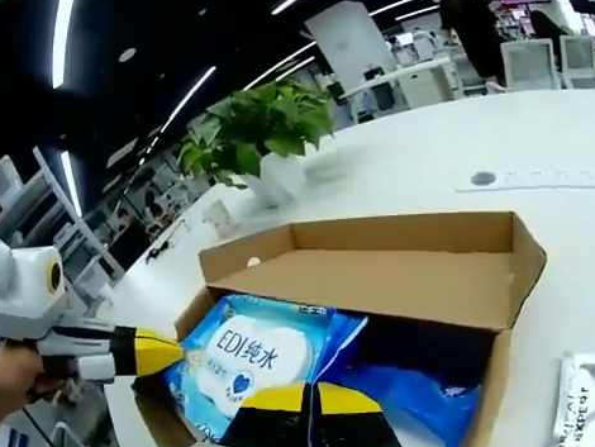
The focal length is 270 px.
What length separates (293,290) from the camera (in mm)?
208

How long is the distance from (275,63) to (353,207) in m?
6.236

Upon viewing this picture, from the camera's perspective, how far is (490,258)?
0.616 feet

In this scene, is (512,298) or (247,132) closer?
(512,298)

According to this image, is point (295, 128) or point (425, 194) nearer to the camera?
point (425, 194)

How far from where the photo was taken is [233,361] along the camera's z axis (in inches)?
6.38

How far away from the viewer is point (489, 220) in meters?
0.205

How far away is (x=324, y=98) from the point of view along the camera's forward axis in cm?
61.3

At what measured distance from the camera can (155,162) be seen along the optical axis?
18.715ft

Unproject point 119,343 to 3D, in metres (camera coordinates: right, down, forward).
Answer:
(-0.141, 0.088, 0.160)

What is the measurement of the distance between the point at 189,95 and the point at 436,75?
483.0cm

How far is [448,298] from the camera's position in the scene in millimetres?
134

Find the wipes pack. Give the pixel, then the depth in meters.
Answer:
[255, 350], 0.160 meters

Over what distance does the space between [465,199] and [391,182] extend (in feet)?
0.524

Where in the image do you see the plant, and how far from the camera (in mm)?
(261,128), 539 mm

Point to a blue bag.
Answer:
[420, 395]

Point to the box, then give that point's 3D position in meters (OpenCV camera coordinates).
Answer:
(384,270), at (0.073, 0.039, 0.216)

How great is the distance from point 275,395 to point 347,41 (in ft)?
19.432

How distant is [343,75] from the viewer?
4933mm

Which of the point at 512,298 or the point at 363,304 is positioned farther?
the point at 363,304

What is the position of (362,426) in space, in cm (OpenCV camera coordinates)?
(2.0, 6.1, 6.3)
